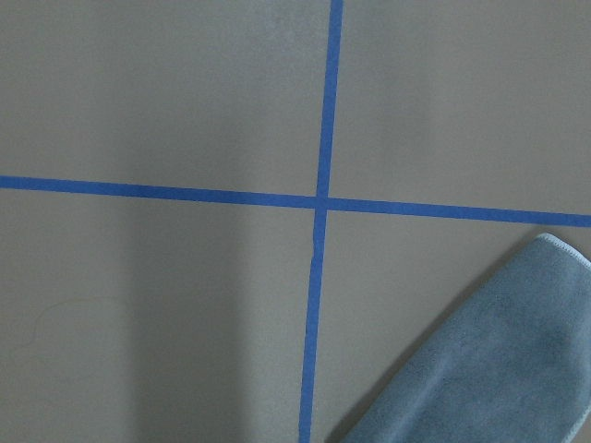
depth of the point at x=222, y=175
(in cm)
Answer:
34.7 cm.
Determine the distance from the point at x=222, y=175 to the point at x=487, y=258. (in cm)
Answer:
22.7 cm.
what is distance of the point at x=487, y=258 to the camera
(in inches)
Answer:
13.8 in.
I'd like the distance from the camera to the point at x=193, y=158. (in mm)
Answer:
346 mm.
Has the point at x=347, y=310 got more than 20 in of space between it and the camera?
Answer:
No.
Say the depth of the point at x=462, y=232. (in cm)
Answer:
34.8 cm.
